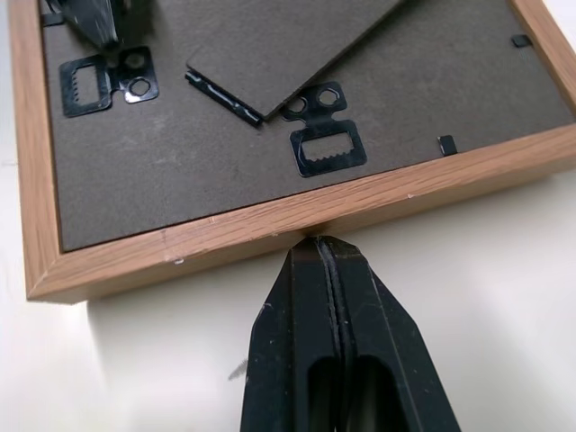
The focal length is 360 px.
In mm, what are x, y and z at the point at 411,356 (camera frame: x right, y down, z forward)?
(21, 23, 58)

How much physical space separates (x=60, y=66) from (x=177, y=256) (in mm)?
73

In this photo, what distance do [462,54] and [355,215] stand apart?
0.220ft

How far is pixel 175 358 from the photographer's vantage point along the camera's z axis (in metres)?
0.105

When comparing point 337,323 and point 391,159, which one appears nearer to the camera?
point 337,323

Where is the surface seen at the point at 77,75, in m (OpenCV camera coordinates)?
(-0.063, -0.043, 0.107)

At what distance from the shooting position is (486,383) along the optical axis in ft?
0.341

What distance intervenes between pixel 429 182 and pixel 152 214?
0.074 m

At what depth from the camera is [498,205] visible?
0.123 meters

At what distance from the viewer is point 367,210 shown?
0.312ft

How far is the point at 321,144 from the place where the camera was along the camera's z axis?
10.1 centimetres

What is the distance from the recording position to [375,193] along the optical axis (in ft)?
0.315

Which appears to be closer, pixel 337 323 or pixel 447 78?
pixel 337 323

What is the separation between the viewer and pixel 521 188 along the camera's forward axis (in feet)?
0.411

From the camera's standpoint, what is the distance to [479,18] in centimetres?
11.7

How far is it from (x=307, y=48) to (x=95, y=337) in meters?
0.110

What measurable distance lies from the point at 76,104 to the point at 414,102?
0.101 m

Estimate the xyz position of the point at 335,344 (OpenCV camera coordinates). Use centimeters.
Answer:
(0.9, 2.2, 5.9)

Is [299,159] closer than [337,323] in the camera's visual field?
No

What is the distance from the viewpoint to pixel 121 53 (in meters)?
0.109

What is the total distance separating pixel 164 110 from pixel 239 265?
0.052m
